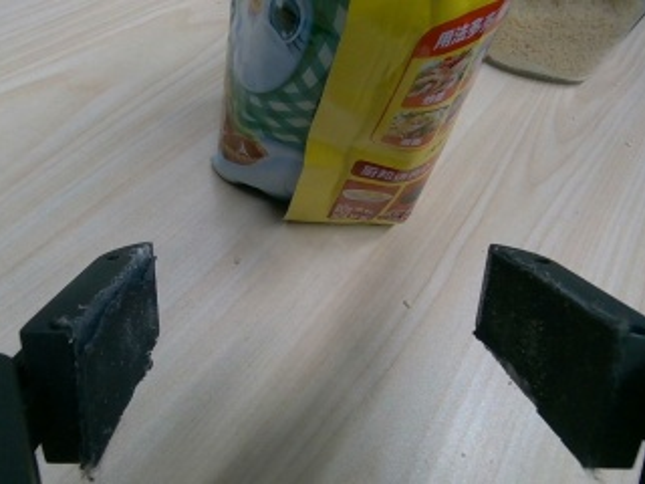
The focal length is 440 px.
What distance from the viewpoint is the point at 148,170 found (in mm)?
162

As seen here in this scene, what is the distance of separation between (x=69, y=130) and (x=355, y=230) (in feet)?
0.391

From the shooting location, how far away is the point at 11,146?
154 millimetres

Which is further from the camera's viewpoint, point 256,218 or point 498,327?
point 256,218

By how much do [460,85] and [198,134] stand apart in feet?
0.366

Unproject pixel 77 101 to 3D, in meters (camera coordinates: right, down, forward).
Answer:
(-0.102, -0.058, 0.173)

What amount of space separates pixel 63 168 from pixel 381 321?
12.8 centimetres

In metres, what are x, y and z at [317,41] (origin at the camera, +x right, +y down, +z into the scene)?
(-0.001, -0.042, 0.092)

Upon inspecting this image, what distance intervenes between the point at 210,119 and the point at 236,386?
0.112 metres

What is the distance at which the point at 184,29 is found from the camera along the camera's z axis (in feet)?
0.700

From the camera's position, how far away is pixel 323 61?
0.095 m

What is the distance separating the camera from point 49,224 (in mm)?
141

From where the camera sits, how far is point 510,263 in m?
0.091

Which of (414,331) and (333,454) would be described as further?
(414,331)

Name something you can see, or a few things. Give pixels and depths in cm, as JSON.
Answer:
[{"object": "pouch", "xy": [357, 91], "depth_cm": 9.9}]

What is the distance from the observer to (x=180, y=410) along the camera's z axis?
0.122 metres

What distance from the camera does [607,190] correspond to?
212mm

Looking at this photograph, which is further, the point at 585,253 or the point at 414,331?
the point at 585,253
